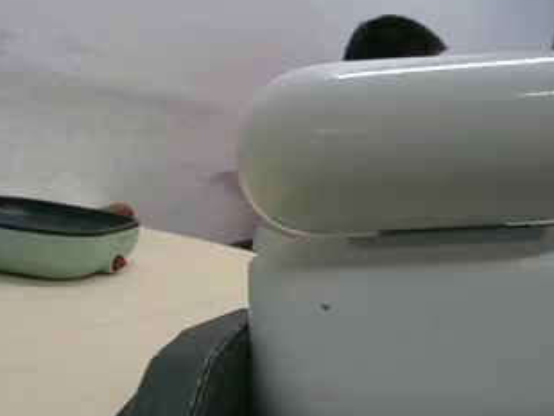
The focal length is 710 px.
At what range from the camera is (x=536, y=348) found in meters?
0.080

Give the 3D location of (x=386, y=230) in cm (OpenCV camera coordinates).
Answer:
(1.4, 0.3, 8.8)

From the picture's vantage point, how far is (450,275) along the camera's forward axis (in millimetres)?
84

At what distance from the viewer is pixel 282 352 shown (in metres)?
0.086

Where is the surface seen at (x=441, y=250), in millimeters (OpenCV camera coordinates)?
(20, 5, 86)

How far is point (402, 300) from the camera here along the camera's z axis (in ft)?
0.276

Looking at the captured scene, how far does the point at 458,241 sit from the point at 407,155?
0.014 metres

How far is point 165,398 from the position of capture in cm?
7.3

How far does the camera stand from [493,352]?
0.264 ft

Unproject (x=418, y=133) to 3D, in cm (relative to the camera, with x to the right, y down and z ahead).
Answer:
(1.6, -0.8, 8.0)

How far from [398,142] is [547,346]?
3.0 cm

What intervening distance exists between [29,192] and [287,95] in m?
0.922

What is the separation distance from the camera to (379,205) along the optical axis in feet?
0.275

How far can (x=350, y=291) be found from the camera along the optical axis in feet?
0.281

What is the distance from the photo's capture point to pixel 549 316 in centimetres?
8.0

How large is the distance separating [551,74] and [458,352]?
0.034 m

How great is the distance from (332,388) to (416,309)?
14 millimetres
